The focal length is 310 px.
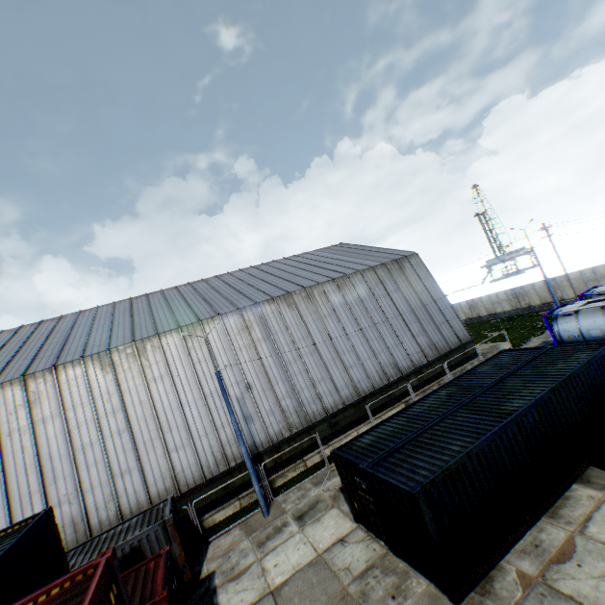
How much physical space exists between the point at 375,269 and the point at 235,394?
16.6 m

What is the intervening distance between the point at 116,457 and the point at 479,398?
62.4 ft

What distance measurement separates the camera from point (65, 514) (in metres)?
15.8

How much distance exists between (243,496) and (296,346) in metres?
9.93

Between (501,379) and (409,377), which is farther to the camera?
(409,377)

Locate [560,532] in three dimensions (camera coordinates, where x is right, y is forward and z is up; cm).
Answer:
(758, 900, -676)

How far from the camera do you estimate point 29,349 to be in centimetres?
2165

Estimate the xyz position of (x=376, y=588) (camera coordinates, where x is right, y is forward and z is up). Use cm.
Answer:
(229, 945, -881)

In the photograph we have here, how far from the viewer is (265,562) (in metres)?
12.4

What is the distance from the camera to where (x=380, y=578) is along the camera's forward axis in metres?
9.73

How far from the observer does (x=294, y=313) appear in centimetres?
2426

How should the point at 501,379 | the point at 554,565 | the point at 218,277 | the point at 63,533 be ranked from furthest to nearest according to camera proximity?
1. the point at 218,277
2. the point at 63,533
3. the point at 501,379
4. the point at 554,565

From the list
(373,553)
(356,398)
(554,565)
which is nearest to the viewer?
(554,565)

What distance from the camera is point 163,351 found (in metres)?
20.4

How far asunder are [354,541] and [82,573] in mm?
10176

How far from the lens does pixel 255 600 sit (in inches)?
422

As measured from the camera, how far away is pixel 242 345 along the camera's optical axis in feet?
72.2

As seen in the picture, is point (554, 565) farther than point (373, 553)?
No

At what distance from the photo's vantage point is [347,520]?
13.0 metres

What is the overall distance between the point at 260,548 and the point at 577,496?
39.8 ft

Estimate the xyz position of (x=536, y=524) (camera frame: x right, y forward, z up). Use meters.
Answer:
(7.28, 9.54, -6.93)

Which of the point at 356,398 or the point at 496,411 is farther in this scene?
the point at 356,398

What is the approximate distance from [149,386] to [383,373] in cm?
1663
